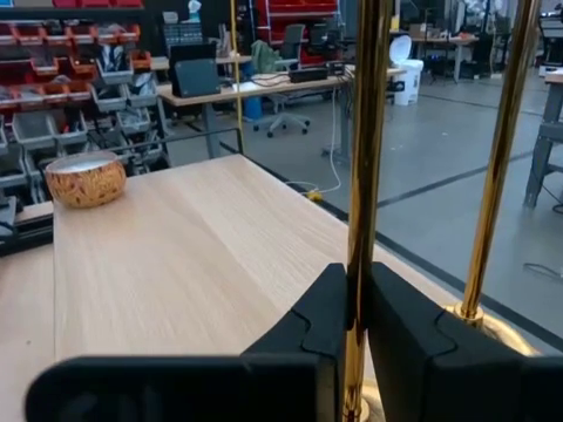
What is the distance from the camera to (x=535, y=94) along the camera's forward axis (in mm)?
4647

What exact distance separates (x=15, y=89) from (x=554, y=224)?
9.725 feet

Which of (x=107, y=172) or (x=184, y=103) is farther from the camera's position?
(x=184, y=103)

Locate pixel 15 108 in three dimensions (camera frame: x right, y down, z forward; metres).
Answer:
(-1.271, -0.494, 1.938)

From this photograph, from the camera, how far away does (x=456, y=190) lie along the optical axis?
2.616m

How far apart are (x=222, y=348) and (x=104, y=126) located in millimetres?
2216

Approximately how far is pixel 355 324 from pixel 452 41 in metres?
6.573

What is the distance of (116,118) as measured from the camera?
212.9 centimetres

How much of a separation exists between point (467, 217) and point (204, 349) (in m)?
2.398

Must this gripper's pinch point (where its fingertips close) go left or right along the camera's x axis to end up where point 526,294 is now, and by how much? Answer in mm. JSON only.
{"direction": "right", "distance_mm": 1086}

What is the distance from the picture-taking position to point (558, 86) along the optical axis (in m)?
2.056

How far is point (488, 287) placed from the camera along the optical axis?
168.1 cm

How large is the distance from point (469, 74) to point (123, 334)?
22.392 ft

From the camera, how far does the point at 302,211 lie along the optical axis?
32.2 centimetres

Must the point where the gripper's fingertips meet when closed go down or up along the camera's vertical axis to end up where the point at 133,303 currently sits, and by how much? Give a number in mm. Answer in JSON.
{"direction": "down", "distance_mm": 35}

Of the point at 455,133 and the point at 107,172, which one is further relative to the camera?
the point at 455,133

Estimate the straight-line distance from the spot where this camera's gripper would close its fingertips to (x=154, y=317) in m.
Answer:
0.148

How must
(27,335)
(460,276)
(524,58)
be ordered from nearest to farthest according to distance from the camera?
(524,58)
(27,335)
(460,276)

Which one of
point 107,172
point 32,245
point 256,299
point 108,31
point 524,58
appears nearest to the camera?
point 524,58

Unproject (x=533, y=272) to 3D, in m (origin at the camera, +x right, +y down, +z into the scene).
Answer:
(1.235, 0.302, 1.740)

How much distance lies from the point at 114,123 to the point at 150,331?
2.183 m

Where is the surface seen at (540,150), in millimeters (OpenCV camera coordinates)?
(1628, -381, 2233)

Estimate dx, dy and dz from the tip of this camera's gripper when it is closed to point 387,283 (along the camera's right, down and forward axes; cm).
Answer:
(0.4, -0.3, -2.2)

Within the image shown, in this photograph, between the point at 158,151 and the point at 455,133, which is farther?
the point at 455,133

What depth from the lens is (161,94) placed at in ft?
7.363

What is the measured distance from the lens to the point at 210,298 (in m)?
0.228

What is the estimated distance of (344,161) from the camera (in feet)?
10.691
